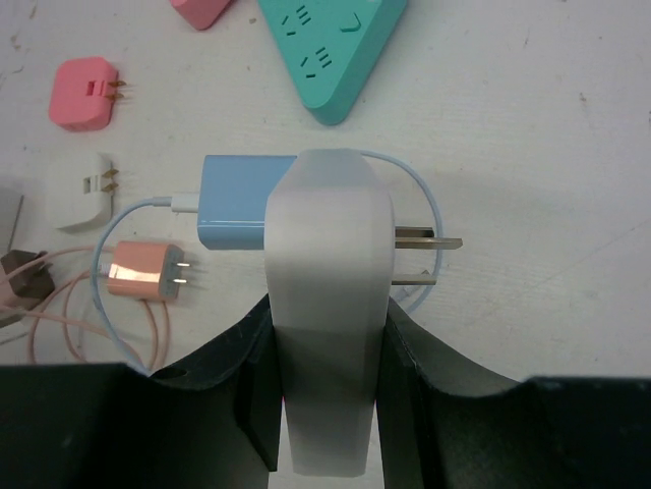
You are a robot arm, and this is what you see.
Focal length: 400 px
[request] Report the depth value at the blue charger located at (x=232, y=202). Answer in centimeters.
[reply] 17 centimeters from the camera.
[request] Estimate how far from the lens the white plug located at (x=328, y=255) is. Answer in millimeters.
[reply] 91 millimeters.
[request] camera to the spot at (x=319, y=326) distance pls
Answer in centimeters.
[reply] About 10 centimeters.
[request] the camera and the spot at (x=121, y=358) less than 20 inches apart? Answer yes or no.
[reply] Yes
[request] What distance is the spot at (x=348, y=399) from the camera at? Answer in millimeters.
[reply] Around 122 millimeters.
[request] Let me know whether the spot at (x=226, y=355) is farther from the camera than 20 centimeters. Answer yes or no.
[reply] No
